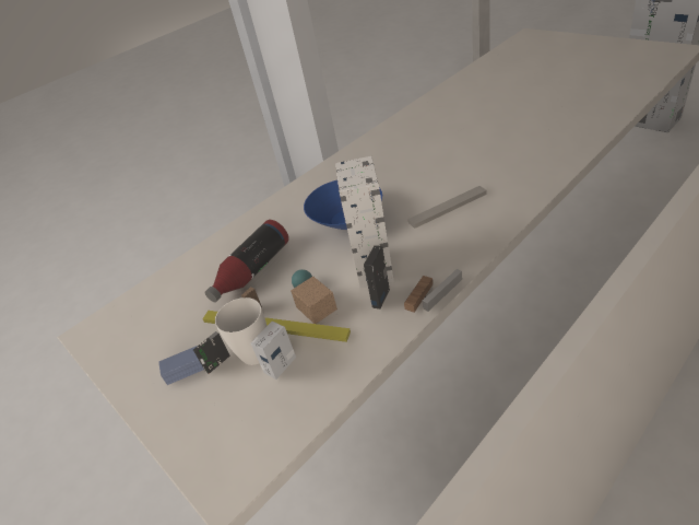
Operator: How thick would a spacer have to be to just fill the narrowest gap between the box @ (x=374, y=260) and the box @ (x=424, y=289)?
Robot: approximately 4.4 cm
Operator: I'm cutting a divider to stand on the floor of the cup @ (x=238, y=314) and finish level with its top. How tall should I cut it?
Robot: approximately 9.6 cm
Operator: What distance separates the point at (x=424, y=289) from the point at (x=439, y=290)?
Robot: approximately 2.9 cm
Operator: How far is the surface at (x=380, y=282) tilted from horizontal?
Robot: approximately 89 degrees
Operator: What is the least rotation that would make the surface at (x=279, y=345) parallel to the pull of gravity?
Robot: approximately 0 degrees
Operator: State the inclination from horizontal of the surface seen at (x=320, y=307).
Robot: approximately 89 degrees
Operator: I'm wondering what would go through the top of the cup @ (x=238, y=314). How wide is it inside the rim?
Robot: approximately 7.6 cm
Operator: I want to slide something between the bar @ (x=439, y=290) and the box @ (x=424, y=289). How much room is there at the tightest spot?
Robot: approximately 1.0 cm
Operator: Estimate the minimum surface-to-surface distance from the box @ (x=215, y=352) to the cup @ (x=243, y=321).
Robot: approximately 0.9 cm
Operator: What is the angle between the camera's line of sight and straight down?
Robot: approximately 50 degrees
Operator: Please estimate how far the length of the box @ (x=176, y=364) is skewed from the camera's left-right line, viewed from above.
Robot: approximately 22 degrees
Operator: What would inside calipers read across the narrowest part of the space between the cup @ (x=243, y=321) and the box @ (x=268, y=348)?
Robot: approximately 0.6 cm
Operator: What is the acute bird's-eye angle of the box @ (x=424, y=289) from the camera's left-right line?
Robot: approximately 58 degrees
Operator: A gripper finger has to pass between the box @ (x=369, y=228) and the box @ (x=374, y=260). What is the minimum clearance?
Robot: approximately 1.1 cm
